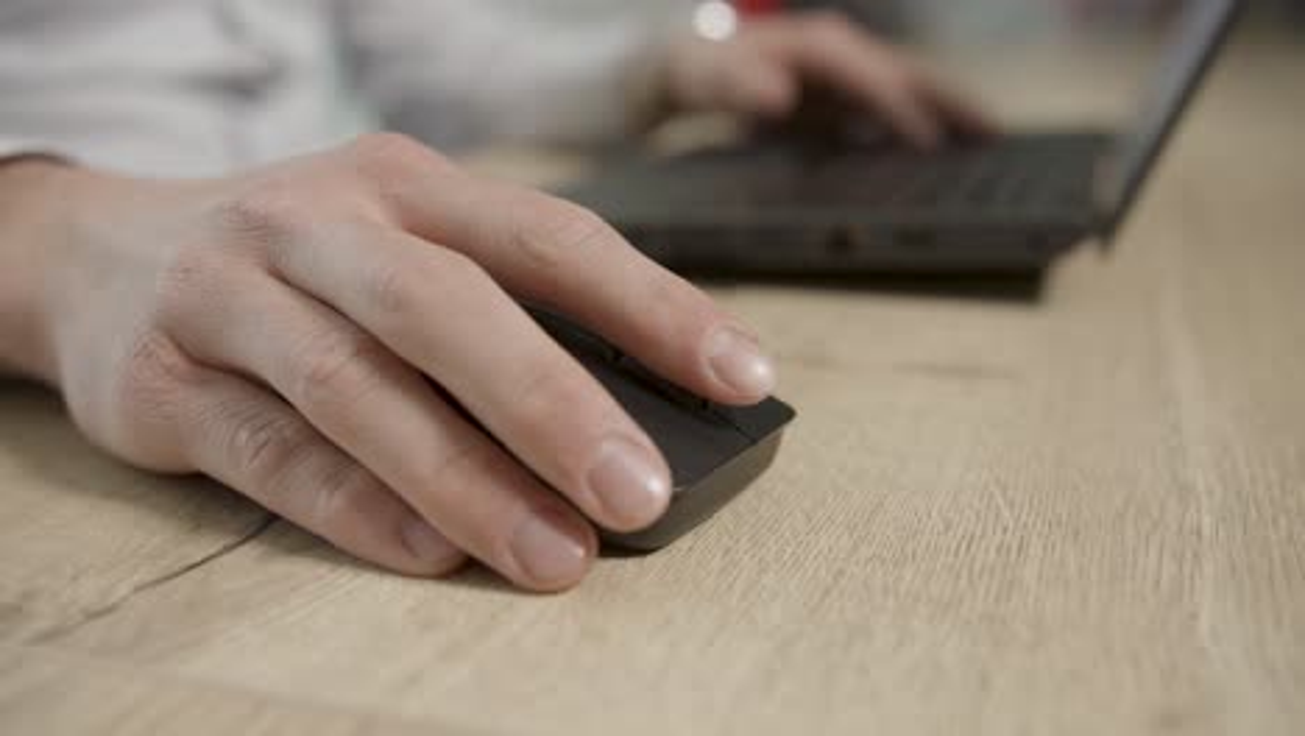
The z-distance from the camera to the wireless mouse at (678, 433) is 14.2in.
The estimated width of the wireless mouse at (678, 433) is 2.3in.
